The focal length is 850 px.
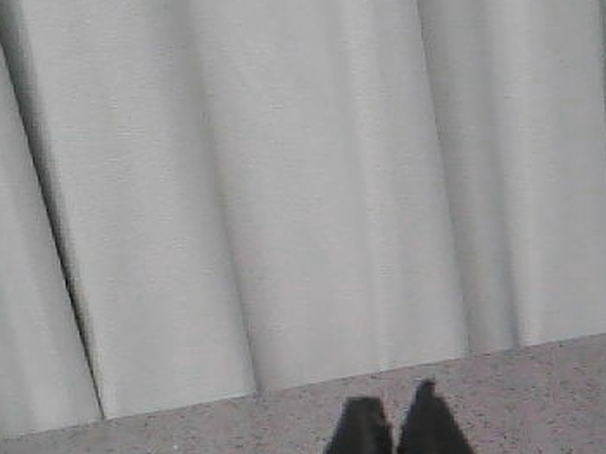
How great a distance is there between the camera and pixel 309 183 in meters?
0.60

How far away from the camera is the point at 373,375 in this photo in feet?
2.02

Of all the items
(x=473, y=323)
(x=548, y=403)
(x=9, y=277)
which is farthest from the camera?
(x=473, y=323)

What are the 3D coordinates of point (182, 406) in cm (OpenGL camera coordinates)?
(-8.3, -12.6, -61.2)

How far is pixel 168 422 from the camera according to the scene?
1.951 ft

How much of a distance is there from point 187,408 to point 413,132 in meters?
0.25

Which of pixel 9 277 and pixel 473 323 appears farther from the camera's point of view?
pixel 473 323

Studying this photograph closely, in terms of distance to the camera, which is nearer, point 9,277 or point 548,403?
point 548,403

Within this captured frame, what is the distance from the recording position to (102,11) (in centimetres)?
54.2

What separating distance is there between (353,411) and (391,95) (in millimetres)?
465

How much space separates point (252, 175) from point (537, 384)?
0.803 feet

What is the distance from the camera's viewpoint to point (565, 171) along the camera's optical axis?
593 millimetres

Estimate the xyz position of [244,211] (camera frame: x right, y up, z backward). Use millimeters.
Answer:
(-41, 11, -612)

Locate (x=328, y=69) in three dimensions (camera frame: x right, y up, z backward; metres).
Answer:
(0.018, 0.108, -0.583)

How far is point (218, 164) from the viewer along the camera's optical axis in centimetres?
60.4

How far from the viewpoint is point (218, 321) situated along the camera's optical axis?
1.974 feet

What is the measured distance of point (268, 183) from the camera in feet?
1.99

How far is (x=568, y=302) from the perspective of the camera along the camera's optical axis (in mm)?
621

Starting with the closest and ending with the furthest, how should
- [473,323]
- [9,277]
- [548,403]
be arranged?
[548,403] < [9,277] < [473,323]

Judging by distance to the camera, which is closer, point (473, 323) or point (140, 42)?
point (140, 42)

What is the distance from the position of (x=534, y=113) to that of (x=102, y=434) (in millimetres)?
363

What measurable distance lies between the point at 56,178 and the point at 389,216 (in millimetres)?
218

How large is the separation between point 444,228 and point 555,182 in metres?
0.09
